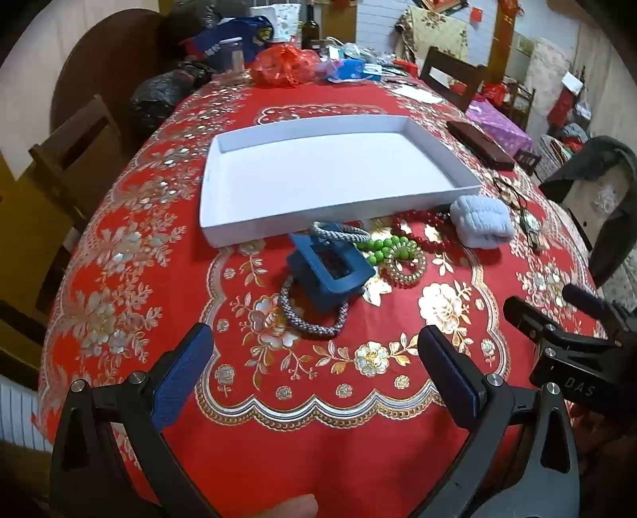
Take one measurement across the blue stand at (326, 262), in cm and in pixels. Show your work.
Physical size ≈ 5.4 cm
Edge pixels: (299, 281), (353, 245)
Apparent size = √((353 - 299)² + (281 - 245)²) = 65 px
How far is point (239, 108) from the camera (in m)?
0.481
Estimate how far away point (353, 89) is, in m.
0.565
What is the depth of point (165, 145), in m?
0.397
